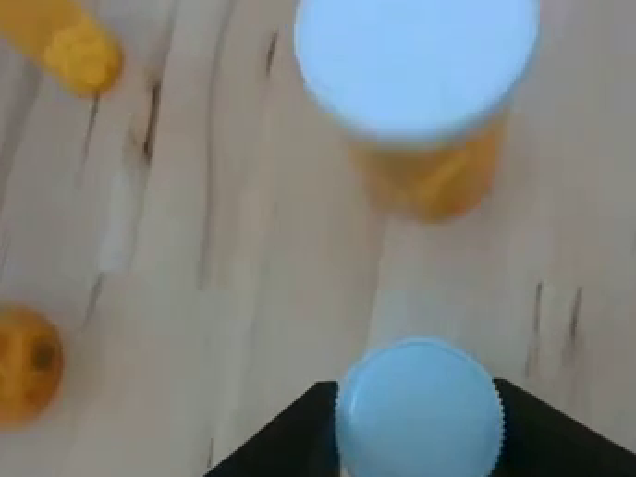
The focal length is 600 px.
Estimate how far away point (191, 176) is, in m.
0.182
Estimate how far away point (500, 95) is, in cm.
10.2
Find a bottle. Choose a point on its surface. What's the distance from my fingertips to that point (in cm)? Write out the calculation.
Where the fingertips would meet: pixel (408, 408), depth ≈ 11.0 cm
Bottle: pixel (415, 32), depth ≈ 10.4 cm
Ahead = object depth - fingertip depth = 10.4 - 11.0 = -0.6 cm
Right of the fingertips ≈ 0.1 cm
Down from the fingertips ≈ -6.6 cm
Total distance = √(ahead² + right² + down²) = √((-0.6)² + 0.1² + (-6.6)²) = 6.6 cm
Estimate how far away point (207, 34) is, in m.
0.188
